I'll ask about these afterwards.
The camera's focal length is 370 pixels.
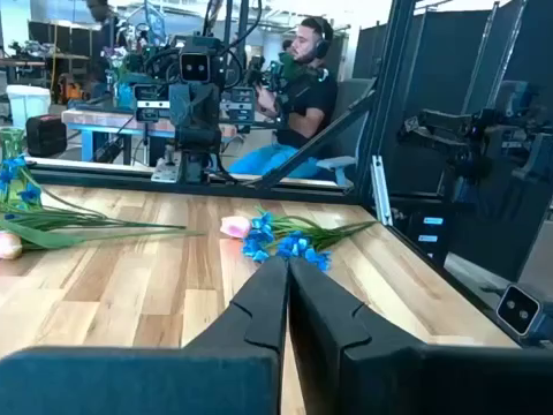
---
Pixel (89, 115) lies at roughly 1.641 m from the camera.
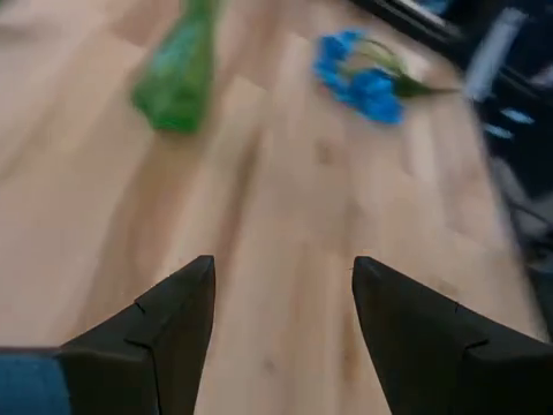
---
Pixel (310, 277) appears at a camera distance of 0.287 m.
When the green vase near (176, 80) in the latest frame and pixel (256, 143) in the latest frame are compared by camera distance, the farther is pixel (256, 143) in the latest frame.
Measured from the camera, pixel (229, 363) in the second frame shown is 0.225 m away.
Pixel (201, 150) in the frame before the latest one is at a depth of 0.727 m.
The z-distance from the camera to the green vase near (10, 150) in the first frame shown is 0.484 m.
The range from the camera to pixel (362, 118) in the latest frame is 0.446 m.
